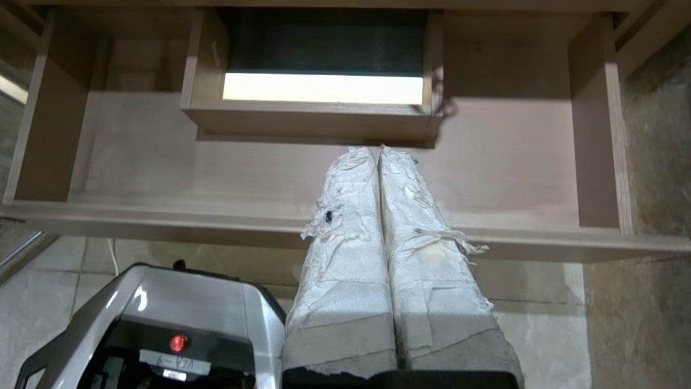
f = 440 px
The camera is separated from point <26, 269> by 100.2 centimetres.
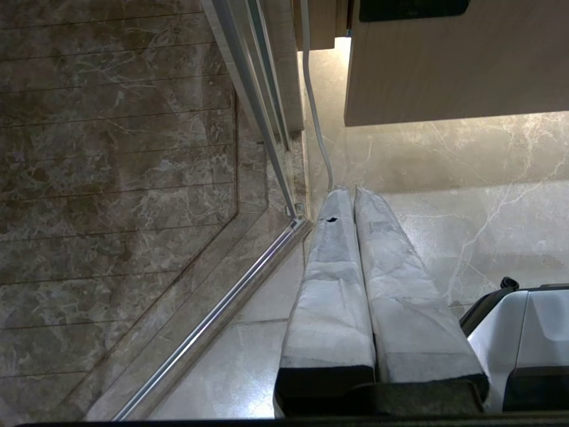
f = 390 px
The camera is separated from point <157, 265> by 69.7 centimetres.
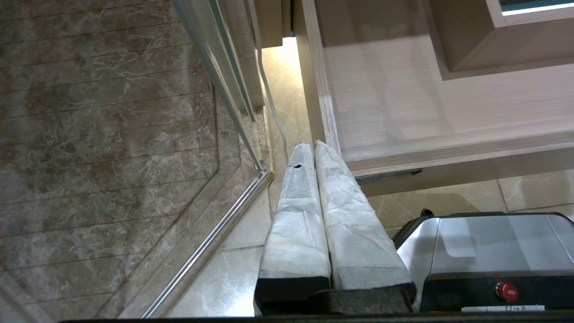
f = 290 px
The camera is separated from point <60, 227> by 68.2 centimetres.
